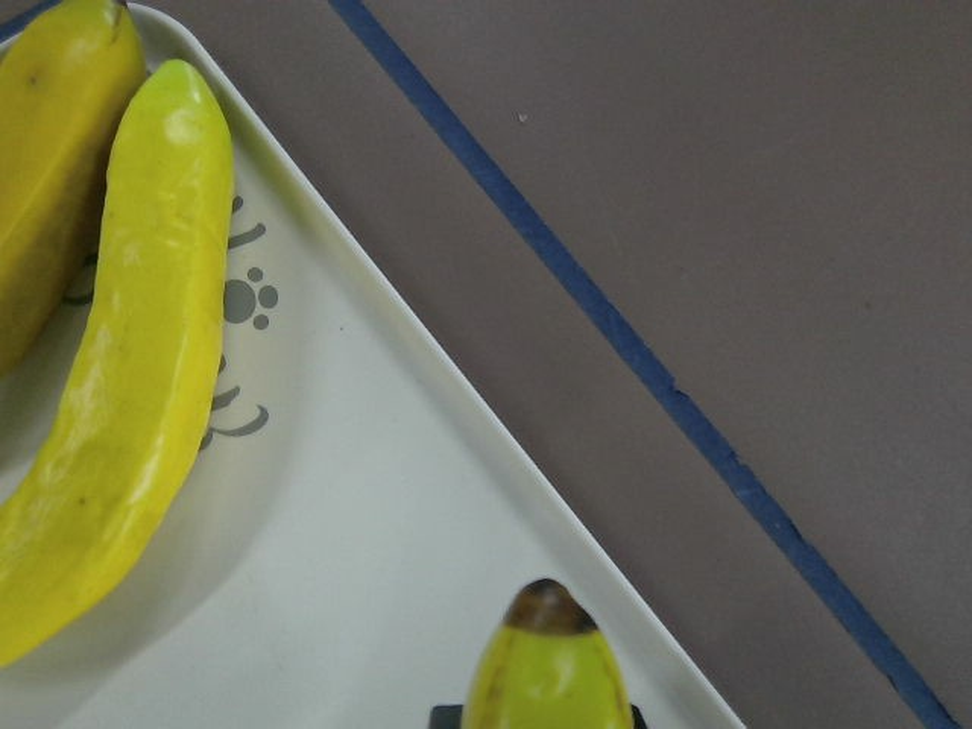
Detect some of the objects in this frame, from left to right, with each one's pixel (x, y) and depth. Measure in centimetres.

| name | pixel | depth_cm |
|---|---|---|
| blue tape | [14, 26] | 23.3 |
| white tray | [353, 527] | 21.4 |
| blue tape | [628, 343] | 23.7 |

